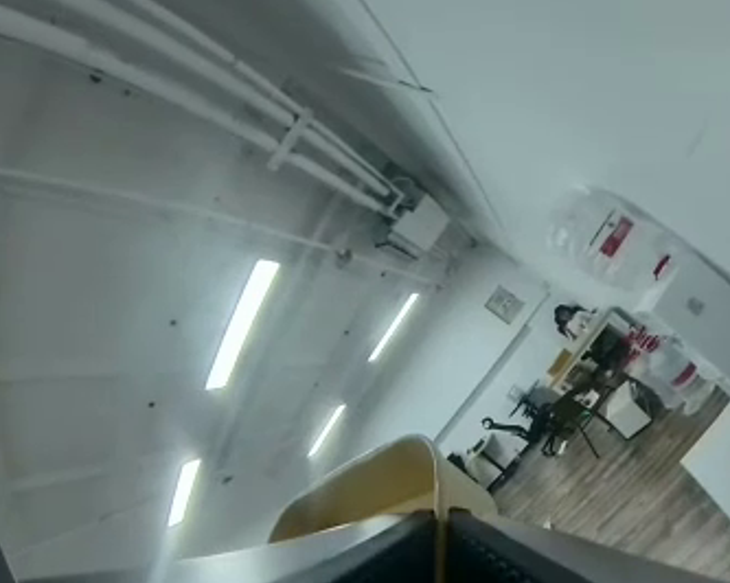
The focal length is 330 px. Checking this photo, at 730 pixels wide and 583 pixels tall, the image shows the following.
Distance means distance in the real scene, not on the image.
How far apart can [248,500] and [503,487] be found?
4.407 m

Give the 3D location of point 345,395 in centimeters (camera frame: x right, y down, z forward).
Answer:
(-40.3, 188.9, 591.8)

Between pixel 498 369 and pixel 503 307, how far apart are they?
104.0 cm

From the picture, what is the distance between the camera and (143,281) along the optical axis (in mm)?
2607

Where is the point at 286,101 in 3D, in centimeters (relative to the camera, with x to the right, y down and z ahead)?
(-43.5, -98.2, 167.6)

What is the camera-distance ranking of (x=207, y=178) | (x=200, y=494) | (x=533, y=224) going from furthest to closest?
(x=200, y=494), (x=207, y=178), (x=533, y=224)

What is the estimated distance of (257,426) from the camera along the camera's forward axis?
183.99 inches

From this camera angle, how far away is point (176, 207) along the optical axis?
1826 millimetres

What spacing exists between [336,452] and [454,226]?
15.896ft

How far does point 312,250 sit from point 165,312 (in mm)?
1552

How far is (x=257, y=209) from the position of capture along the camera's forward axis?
2987 mm

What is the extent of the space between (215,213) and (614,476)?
324.2cm

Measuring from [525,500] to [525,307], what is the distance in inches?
118.23

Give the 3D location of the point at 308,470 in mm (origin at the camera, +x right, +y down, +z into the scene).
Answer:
(-1215, 3362, 5862)

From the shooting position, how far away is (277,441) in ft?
17.426

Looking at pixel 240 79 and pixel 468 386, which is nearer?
pixel 240 79

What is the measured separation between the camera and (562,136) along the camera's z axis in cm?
96.5

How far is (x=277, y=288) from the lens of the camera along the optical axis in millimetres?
3581

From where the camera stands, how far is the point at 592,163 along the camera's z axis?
3.110 feet

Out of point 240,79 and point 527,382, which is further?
point 527,382

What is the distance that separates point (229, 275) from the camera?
10.373 feet

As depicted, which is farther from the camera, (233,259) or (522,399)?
(522,399)

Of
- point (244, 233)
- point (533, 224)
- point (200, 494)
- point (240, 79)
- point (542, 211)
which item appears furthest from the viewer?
point (200, 494)
